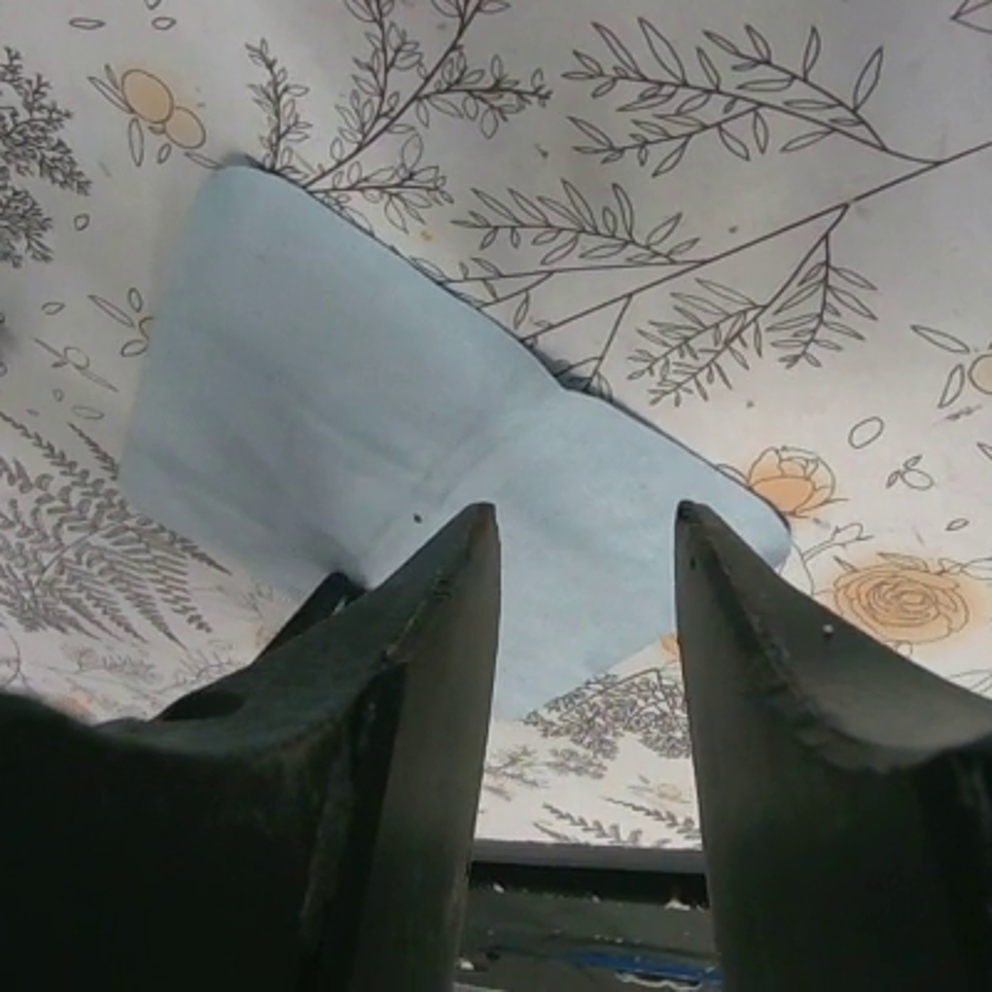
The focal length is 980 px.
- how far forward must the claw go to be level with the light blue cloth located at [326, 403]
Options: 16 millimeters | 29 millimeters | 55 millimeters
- 55 millimeters
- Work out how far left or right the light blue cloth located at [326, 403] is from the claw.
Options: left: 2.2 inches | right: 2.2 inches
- left: 2.2 inches
